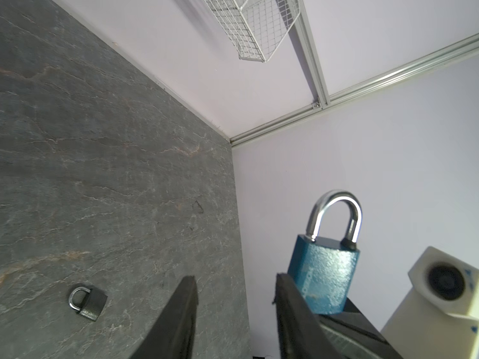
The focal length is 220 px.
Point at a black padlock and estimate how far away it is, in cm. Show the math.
Location: (93, 303)
Edges: (71, 293), (102, 308)
Apparent size = √((102 - 71)² + (308 - 293)²) = 34 px
Physical size ≈ 4.8 cm
Distance from the camera = focal length · physical size / apparent size = 220 · 4.8 / 34 = 31.1 cm
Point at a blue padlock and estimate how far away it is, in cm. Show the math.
Location: (323, 259)
Edges: (296, 242), (357, 260)
Apparent size = √((357 - 296)² + (260 - 242)²) = 64 px
Physical size ≈ 3.4 cm
Distance from the camera = focal length · physical size / apparent size = 220 · 3.4 / 64 = 11.7 cm
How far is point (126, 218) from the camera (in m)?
0.403
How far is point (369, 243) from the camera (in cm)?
62.6
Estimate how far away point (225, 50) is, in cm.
57.6
